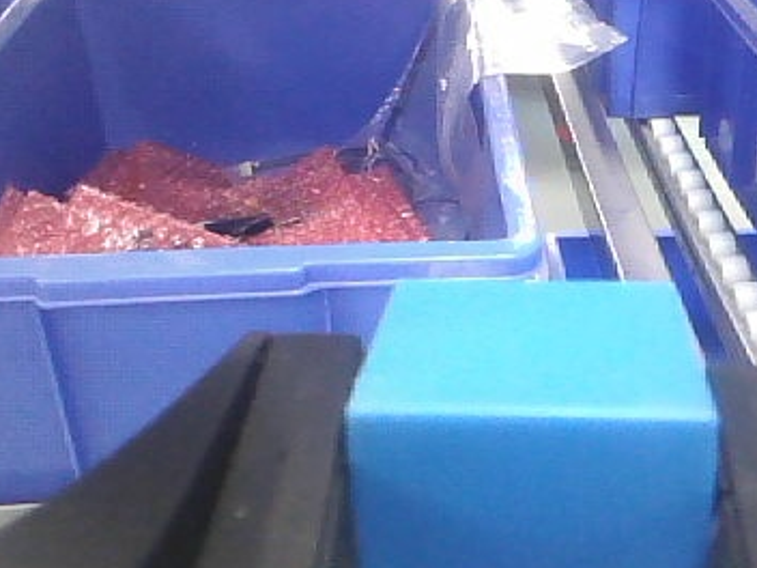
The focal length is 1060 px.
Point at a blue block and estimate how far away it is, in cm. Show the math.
Pixel: (534, 427)
Edges: (355, 501), (710, 501)
Size in the image = 710 − 355 = 355 px
Actual size ≈ 3.3 cm
Depth = focal length × actual size ÷ size in the image = 1060 × 3.3 ÷ 355 = 9.9 cm
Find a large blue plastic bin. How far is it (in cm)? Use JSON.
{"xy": [11, 373], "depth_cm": 52.2}
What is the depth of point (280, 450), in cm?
9.5
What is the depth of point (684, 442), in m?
0.096
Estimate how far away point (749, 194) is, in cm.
87.4
